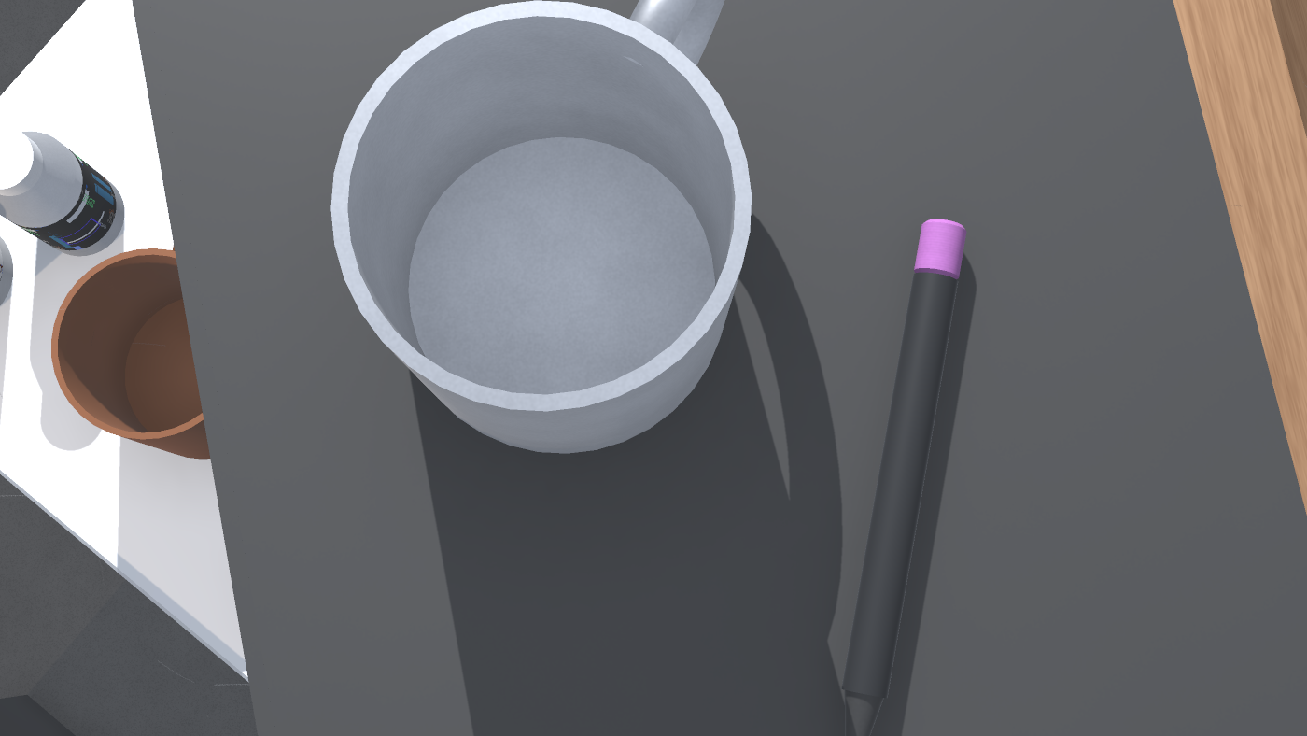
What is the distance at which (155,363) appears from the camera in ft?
2.865

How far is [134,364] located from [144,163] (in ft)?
0.355

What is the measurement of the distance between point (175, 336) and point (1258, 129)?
554 mm

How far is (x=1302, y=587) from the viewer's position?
1.248 feet

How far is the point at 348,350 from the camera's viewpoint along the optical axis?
0.386 metres

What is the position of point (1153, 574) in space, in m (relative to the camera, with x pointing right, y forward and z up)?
(0.113, 0.381, -0.047)

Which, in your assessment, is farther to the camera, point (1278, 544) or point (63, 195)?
point (63, 195)

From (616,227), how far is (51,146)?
0.506m

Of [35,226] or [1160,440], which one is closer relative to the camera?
[1160,440]

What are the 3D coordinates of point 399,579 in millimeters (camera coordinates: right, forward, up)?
(-57, 379, -48)

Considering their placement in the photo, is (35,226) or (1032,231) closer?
(1032,231)

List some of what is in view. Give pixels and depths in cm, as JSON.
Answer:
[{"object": "bottle", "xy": [56, 194], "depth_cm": 80.1}]

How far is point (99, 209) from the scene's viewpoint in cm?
84.9

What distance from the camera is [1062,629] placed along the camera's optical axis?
37.9 centimetres

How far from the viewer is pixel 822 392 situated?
1.265 ft

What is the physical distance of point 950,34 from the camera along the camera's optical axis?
1.305 ft

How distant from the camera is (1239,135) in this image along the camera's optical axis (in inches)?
21.92

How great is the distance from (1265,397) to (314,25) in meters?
0.237
